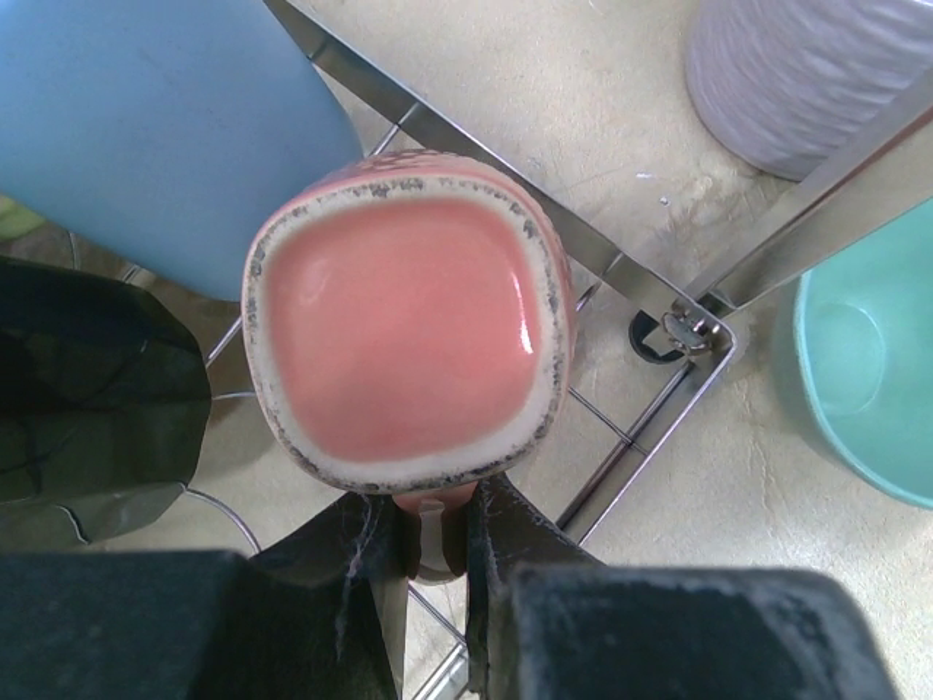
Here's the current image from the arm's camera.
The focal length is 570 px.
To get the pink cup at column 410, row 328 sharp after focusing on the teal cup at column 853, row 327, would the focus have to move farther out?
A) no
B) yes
A
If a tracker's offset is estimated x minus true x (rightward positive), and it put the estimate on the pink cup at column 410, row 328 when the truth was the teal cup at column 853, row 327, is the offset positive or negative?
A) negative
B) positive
A
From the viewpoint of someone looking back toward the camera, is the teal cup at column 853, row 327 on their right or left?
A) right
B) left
B
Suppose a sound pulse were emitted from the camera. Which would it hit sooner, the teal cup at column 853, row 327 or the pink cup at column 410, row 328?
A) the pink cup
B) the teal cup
A
